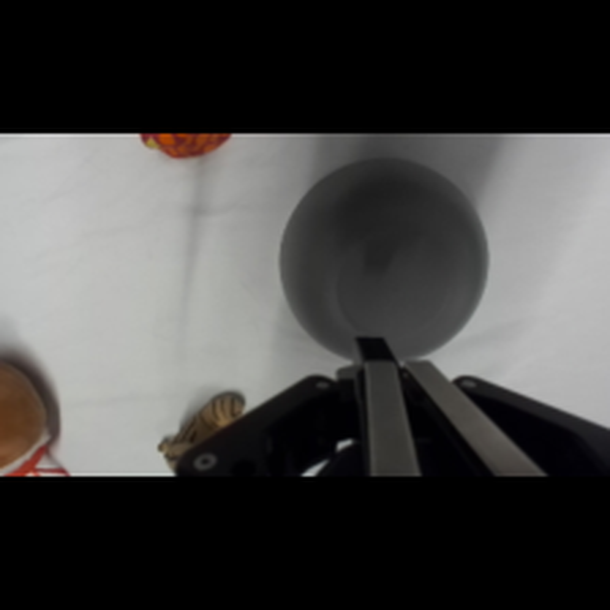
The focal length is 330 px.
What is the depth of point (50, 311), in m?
0.30
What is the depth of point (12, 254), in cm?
28.5
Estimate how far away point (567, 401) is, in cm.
33.1
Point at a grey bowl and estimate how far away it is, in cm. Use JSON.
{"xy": [390, 249], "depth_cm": 22.4}
